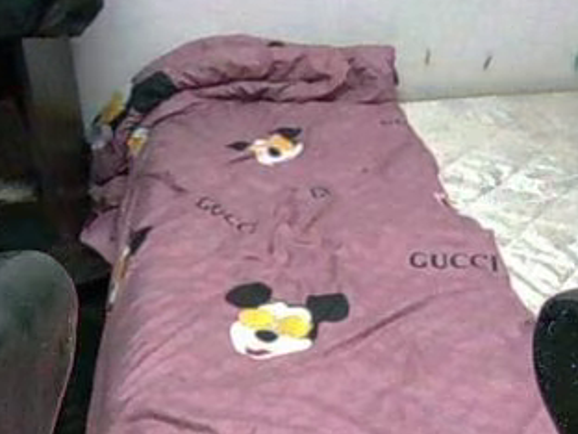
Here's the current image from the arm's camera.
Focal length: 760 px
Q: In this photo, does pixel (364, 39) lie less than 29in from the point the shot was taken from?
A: Nope.
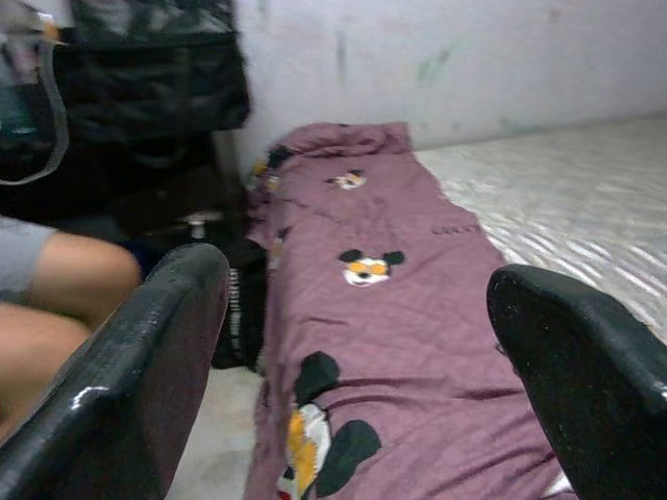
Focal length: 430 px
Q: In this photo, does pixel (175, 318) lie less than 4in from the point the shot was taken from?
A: Yep.
